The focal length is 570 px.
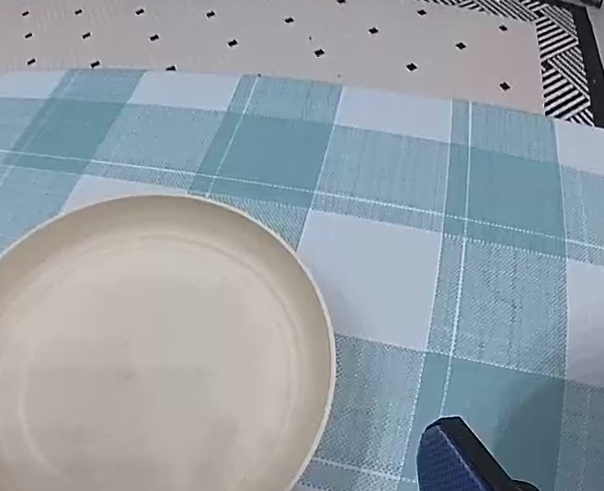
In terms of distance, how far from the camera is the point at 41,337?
29.6 centimetres

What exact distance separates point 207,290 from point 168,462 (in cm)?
10.0

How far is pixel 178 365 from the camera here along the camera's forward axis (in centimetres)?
29.0

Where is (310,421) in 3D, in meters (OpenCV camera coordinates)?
(0.006, 0.083, 0.259)

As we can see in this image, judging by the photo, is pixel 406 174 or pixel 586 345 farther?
pixel 406 174

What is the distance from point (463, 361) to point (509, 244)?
3.39 inches

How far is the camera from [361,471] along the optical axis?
25.8 centimetres

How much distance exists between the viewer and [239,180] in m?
0.365

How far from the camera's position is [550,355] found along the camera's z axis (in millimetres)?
290

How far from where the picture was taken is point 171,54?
4.382 ft

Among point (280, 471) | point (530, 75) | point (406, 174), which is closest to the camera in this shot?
point (280, 471)

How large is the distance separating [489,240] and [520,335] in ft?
0.209

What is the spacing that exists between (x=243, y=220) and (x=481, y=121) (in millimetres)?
201

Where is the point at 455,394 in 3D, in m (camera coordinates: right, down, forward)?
(0.082, 0.076, 0.279)

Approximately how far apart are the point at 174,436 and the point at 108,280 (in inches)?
4.10

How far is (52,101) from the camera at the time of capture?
423mm

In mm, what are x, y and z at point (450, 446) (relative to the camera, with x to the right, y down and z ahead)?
(30, 38, 103)

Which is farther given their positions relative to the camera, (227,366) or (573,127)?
(573,127)

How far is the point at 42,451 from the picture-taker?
0.261m

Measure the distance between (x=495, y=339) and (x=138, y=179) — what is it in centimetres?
24.9

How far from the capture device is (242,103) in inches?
16.13

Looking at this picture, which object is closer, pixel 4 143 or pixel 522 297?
pixel 522 297

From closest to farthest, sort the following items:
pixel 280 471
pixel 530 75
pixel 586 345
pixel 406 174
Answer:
1. pixel 280 471
2. pixel 586 345
3. pixel 406 174
4. pixel 530 75
